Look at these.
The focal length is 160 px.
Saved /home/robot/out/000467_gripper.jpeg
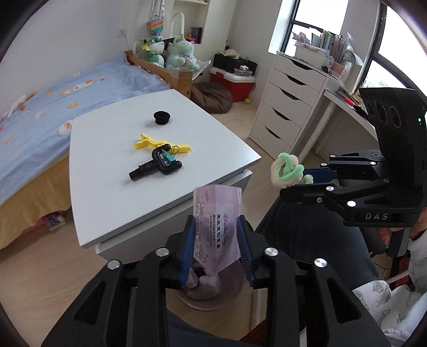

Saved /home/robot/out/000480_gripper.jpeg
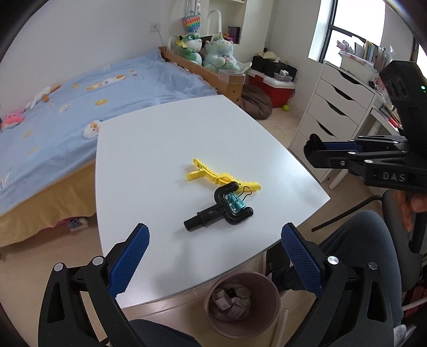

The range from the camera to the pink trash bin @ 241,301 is 47.0 cm.
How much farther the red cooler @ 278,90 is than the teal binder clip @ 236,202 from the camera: 110.1 cm.
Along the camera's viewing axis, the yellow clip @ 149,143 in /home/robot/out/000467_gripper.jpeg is 27.8 cm out.
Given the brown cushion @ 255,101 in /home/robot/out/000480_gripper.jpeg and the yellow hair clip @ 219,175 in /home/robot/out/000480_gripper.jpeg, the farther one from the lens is the brown cushion.
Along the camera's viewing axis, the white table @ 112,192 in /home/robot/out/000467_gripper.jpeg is 21.1 cm out.
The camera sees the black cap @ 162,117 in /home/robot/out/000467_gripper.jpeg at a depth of 32.2 cm.
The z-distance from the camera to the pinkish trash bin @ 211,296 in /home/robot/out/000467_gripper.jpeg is 48.9 cm.
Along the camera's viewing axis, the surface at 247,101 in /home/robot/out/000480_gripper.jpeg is 127.6 cm out.
